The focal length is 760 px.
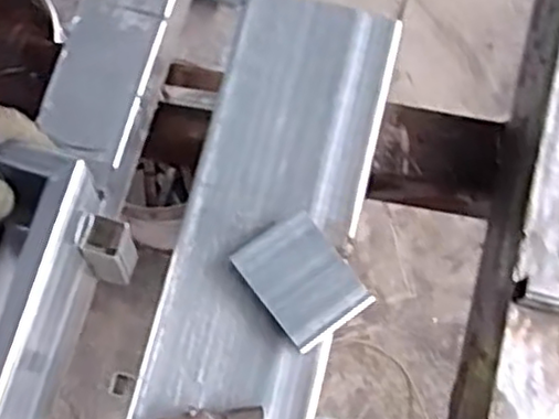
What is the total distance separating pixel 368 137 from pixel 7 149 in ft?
1.042

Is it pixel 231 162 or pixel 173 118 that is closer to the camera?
pixel 231 162

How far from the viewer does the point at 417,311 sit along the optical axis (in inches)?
53.68

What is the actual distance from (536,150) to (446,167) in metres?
0.117

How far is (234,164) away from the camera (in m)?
0.679

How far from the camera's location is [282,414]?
0.611 meters

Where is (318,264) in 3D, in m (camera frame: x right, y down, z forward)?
(0.033, 0.046, 0.635)

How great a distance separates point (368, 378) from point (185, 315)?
76.1 cm

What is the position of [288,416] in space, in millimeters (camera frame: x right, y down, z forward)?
(8, 169, 612)

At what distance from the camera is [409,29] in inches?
59.79

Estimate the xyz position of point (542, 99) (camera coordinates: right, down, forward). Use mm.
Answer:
(231, -96, 692)

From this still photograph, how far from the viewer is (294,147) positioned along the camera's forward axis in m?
0.691

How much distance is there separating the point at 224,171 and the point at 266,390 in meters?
0.195

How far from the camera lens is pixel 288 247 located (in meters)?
0.637

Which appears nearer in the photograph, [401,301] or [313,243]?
[313,243]

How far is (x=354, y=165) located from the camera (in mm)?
684

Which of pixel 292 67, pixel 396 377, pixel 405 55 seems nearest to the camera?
pixel 292 67

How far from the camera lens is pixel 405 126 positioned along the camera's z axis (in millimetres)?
779

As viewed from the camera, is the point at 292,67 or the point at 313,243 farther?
the point at 292,67

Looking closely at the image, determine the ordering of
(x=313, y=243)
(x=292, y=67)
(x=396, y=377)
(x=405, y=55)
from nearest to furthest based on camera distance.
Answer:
(x=313, y=243) → (x=292, y=67) → (x=396, y=377) → (x=405, y=55)

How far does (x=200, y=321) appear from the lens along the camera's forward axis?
2.071 ft

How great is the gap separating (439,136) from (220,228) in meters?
0.259

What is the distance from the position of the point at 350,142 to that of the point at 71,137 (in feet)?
0.804
